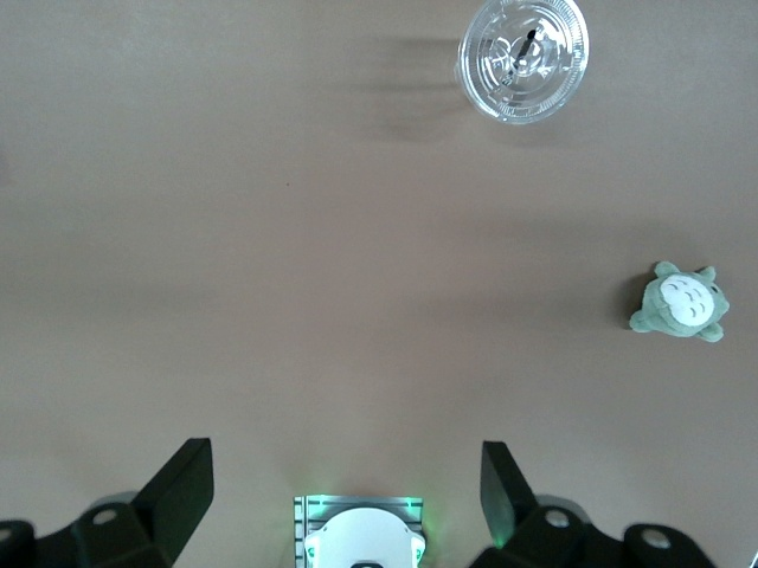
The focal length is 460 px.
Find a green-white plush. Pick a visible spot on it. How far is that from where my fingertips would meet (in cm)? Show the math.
Where the fingertips would meet: at (351, 452), depth ≈ 16.4 cm
Green-white plush: at (685, 304), depth ≈ 51.7 cm
Ahead = object depth − fingertip depth = 51.7 − 16.4 = 35.3 cm
Right of the fingertips ≈ 35.6 cm
Down from the fingertips ≈ -3.8 cm
Total distance = √(ahead² + right² + down²) = √(35.3² + 35.6² + (-3.8)²) = 50.3 cm
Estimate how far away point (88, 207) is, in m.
0.523
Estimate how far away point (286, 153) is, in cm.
50.7
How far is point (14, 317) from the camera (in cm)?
56.9
